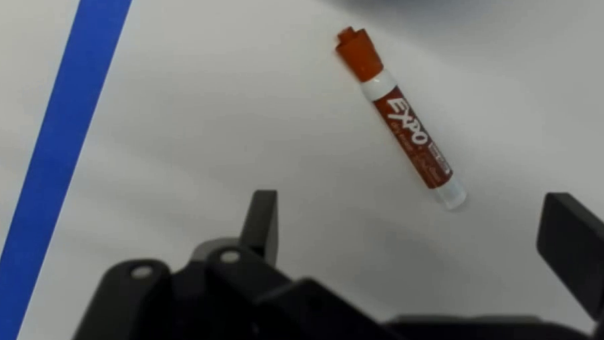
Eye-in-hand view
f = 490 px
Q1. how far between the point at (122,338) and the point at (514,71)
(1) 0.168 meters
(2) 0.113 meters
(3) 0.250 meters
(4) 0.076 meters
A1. (3)

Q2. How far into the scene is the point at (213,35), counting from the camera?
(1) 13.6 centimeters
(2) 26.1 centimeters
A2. (2)

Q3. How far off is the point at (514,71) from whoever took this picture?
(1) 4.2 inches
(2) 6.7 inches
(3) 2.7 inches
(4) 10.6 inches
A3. (4)

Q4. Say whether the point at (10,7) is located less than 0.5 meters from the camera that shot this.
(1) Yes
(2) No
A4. (1)

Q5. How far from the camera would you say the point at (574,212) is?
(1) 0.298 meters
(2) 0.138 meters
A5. (2)

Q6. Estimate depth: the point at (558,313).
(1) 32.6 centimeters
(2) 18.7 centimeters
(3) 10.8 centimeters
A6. (1)

